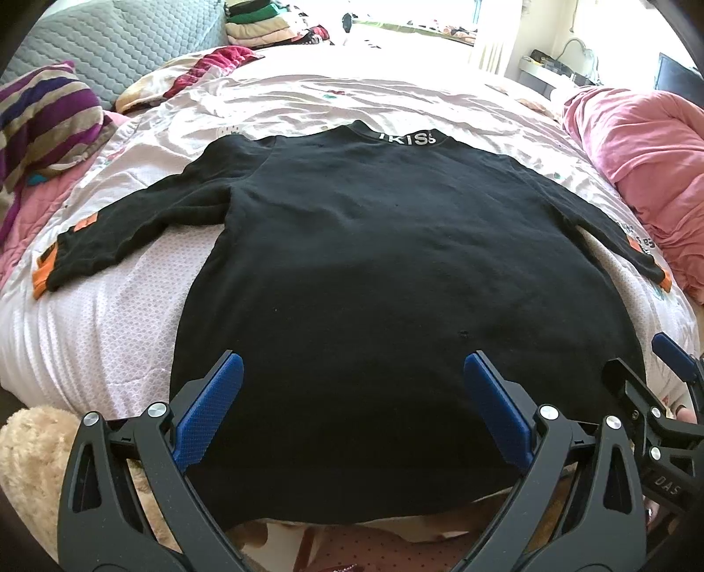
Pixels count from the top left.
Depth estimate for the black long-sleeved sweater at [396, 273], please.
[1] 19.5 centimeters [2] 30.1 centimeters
1
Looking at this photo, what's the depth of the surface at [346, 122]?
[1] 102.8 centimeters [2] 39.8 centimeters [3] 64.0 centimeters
2
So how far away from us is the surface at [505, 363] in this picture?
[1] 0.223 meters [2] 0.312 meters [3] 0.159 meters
3
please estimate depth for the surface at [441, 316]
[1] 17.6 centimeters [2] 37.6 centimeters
1
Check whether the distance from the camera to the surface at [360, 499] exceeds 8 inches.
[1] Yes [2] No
2
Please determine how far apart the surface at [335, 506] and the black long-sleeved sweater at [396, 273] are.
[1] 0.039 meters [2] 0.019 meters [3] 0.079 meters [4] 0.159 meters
4
